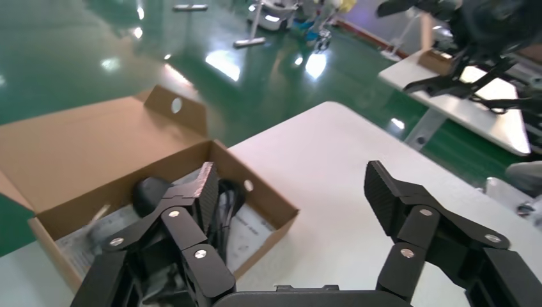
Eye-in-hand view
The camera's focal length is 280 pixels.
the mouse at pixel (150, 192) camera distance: 34.3 cm
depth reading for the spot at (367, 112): 258.2 cm
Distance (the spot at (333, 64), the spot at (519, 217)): 302.4 cm
